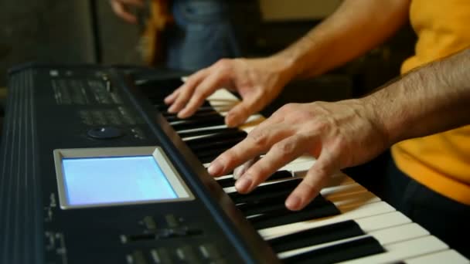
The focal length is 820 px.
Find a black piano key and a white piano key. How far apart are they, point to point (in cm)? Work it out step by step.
Black piano key: at (316, 236), depth ≈ 72.9 cm
White piano key: at (378, 235), depth ≈ 73.1 cm
Gap across the image ≈ 5.5 cm
Depth gap = 73.1 - 72.9 = 0.2 cm
Total distance = √(gap across the image² + depth gap²) = √(5.5² + 0.2²) = 5.5 cm
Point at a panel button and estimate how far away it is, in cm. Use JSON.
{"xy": [105, 133], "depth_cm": 90.1}
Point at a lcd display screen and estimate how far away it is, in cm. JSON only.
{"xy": [114, 180], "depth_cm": 80.3}
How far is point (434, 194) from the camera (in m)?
0.949
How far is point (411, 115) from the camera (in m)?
0.812
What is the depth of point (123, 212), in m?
0.729
